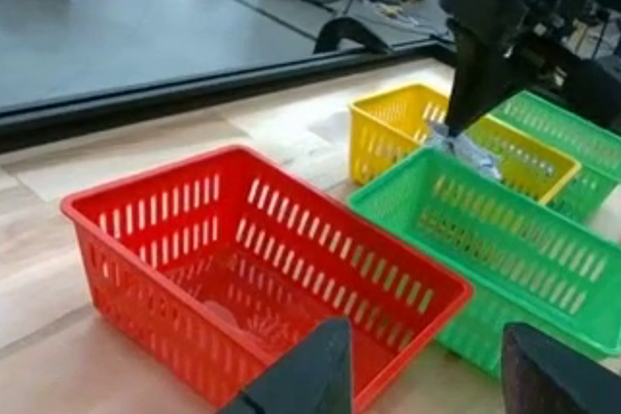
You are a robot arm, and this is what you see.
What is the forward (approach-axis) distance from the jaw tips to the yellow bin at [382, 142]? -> 358 mm
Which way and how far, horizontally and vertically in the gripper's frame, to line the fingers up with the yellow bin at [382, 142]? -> left: 8 mm, then down: 36 mm
